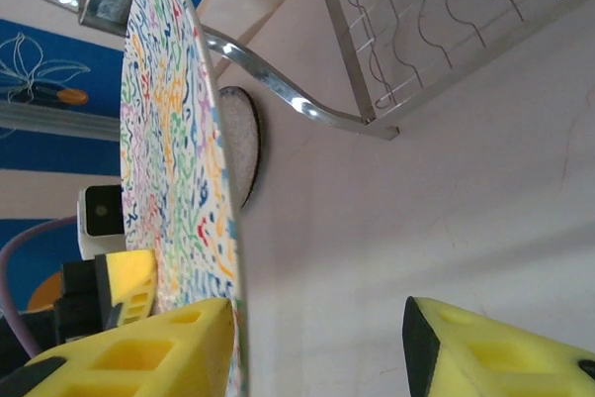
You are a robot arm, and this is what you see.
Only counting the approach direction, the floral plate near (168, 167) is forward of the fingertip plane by 4 inches.
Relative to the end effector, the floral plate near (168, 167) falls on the left.
